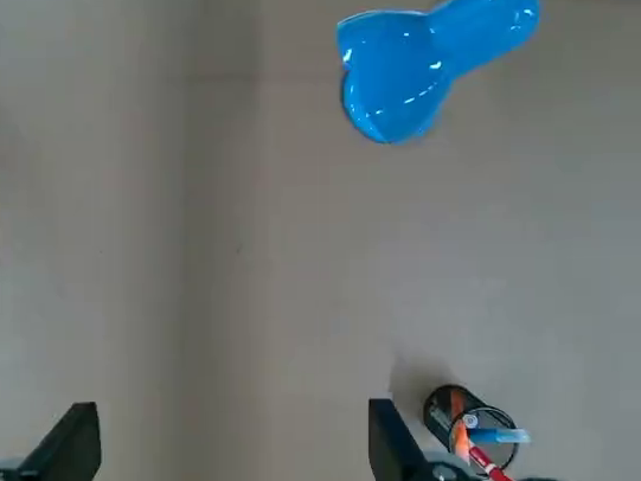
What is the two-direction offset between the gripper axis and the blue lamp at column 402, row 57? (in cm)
Move the gripper 11.0cm right and 16.9cm up.
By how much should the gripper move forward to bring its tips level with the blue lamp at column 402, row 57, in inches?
Approx. 8.0in.
